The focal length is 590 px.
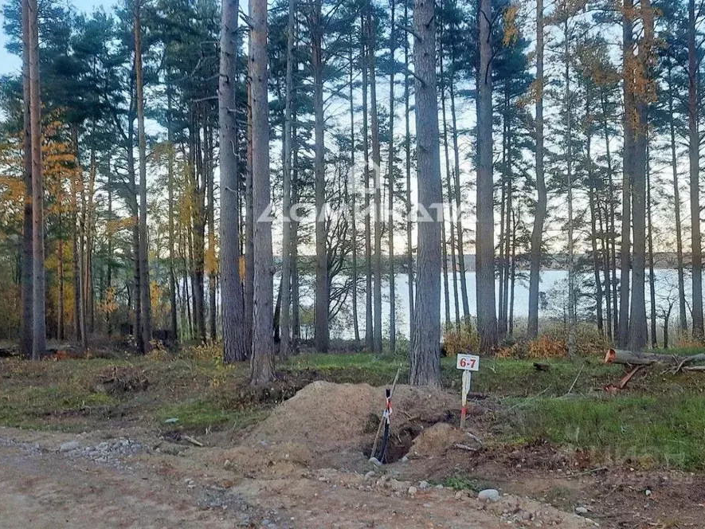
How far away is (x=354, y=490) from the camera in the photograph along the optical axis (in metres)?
5.45

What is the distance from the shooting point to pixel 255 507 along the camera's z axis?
5.04 m

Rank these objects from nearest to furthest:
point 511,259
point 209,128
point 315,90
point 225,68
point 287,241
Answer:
point 225,68 → point 287,241 → point 315,90 → point 209,128 → point 511,259

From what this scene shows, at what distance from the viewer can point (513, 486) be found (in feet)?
17.7

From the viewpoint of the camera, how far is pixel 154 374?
1284 cm

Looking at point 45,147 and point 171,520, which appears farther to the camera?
point 45,147

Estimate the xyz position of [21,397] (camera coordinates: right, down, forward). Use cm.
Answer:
(-606, 243, 1101)

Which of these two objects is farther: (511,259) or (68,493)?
(511,259)

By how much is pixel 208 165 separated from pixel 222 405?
1587 centimetres

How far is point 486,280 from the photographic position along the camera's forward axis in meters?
16.3

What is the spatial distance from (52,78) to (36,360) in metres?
10.2

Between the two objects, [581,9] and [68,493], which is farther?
[581,9]

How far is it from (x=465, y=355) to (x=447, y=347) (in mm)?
9145

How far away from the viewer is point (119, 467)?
6.37m

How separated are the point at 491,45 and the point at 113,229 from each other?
597 inches

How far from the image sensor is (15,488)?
5.63 meters

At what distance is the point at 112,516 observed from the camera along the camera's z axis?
4.81 m

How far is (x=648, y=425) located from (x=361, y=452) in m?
3.35

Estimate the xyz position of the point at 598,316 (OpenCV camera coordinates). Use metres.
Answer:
(11.45, 2.43, 27.30)

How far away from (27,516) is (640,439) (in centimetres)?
578

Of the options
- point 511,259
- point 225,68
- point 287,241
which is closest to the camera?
point 225,68

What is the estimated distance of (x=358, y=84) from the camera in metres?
21.4

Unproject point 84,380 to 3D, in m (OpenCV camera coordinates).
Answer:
(-5.36, 2.32, 11.98)
